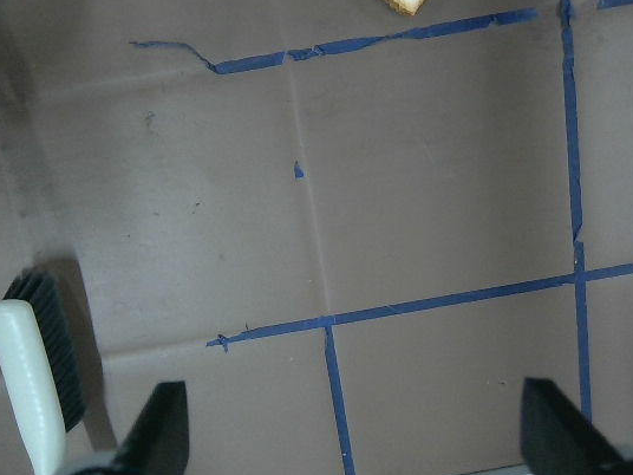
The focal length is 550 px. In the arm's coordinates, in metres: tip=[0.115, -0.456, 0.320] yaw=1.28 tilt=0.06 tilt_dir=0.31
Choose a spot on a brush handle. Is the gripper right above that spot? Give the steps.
Brush handle: pixel (21, 355)
Spot straight below the gripper: (314, 202)
Gap right in the image ≈ -0.239 m
Gap up in the image ≈ -0.109 m
Image right, in the arm's axes = (cos(yaw), sin(yaw)) = (cos(1.28), sin(1.28)) = (0.287, 0.958)
Image up, in the arm's axes = (-sin(yaw), cos(yaw)) = (-0.958, 0.287)
Move = gap right × image right + gap up × image up = -0.239 × (0.287, 0.958) + (-0.109) × (-0.958, 0.287) = (0.036, -0.260) m
Target = tip + move = (0.115, -0.456) + (0.036, -0.260) = (0.151, -0.716) m
Distance to move = √(0.036² + (-0.260)²) = 0.262 m
Lined up (within 0.02 m)? 0.262 ≥ 0.02, so no
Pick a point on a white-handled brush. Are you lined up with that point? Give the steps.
White-handled brush: pixel (27, 324)
Spot straight below the gripper: (314, 202)
Gap right in the image ≈ -0.233 m
Gap up in the image ≈ -0.083 m
Image right, in the arm's axes = (cos(yaw), sin(yaw)) = (cos(1.28), sin(1.28)) = (0.287, 0.958)
Image up, in the arm's axes = (-sin(yaw), cos(yaw)) = (-0.958, 0.287)
Move = gap right × image right + gap up × image up = -0.233 × (0.287, 0.958) + (-0.083) × (-0.958, 0.287) = (0.013, -0.247) m
Target = tip + move = (0.115, -0.456) + (0.013, -0.247) = (0.128, -0.703) m
Distance to move = √(0.013² + (-0.247)²) = 0.247 m
Lined up (within 0.02 m)? 0.247 ≥ 0.02, so no
